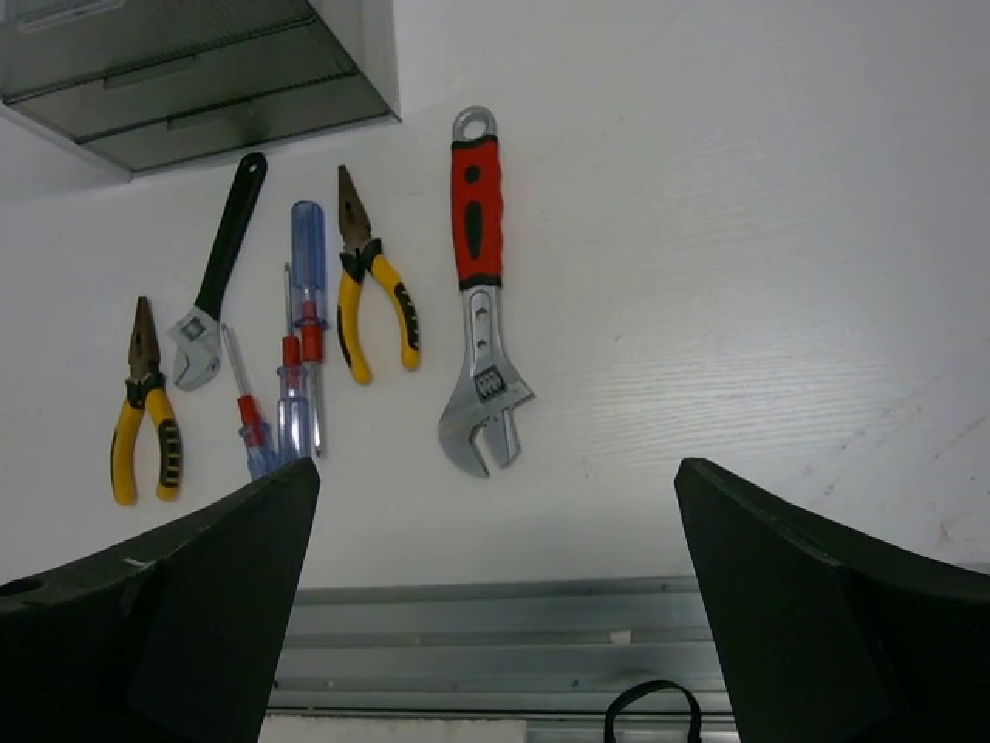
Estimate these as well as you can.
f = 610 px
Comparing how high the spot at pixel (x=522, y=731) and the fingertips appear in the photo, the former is lower.
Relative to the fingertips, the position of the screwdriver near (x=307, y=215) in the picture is higher.
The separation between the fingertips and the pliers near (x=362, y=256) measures 31.2cm.
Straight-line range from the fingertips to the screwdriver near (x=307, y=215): 35.0cm.
